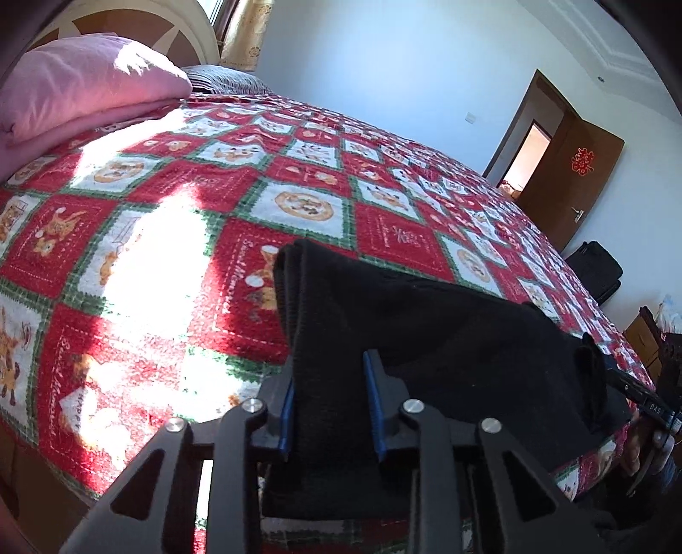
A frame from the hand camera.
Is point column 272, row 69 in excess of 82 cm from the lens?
yes
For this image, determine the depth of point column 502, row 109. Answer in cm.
approx. 168.1 cm
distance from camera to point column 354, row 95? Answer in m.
approx. 1.777 m
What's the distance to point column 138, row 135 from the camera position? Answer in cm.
approx. 23.8 cm
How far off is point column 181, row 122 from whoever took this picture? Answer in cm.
approx. 32.2 cm
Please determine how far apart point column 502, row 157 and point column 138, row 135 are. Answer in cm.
approx. 485.6 cm
